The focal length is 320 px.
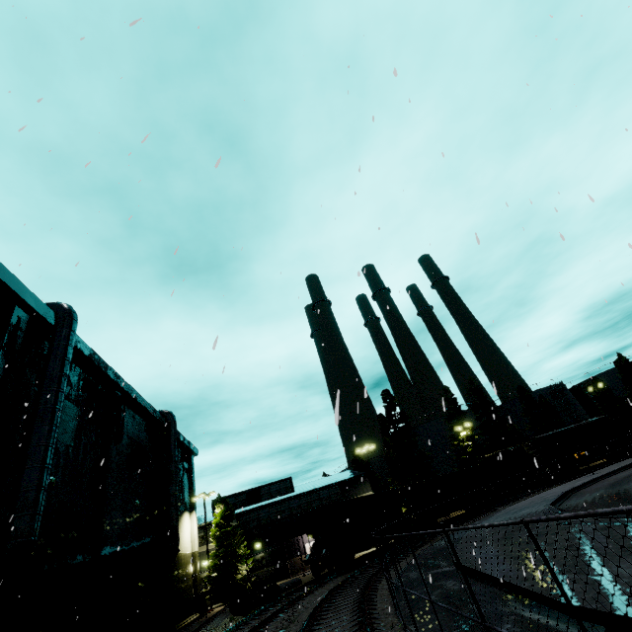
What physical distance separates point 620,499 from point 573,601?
15.6m

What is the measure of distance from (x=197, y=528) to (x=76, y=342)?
100 feet

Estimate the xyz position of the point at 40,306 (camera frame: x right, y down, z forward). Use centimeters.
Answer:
(-1383, -47, 1589)

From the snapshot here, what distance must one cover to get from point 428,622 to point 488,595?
207 centimetres

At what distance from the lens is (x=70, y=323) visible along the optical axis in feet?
54.3

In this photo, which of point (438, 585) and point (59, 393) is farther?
point (59, 393)

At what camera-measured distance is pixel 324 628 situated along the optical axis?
1055 centimetres

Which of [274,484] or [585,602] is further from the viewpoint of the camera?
[274,484]

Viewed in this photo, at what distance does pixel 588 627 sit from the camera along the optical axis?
6340mm

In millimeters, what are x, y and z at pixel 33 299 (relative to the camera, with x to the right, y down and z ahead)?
(-13800, -795, 15414)

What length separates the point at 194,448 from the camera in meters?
38.8

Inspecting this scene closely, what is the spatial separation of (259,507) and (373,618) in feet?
111

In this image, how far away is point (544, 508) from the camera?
67.1ft

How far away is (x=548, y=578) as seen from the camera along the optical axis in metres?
8.09

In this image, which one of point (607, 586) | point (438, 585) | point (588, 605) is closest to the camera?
point (588, 605)

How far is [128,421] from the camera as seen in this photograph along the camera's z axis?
992 inches

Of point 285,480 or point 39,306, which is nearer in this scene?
point 39,306

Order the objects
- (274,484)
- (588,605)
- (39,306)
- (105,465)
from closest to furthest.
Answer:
(588,605), (39,306), (105,465), (274,484)

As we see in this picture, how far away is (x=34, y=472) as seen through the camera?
12.3 metres

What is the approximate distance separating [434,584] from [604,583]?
7.23 metres

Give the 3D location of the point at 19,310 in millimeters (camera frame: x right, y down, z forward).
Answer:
(-14137, -259, 15055)

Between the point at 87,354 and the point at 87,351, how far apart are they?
0.65ft

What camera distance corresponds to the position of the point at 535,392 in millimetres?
59781
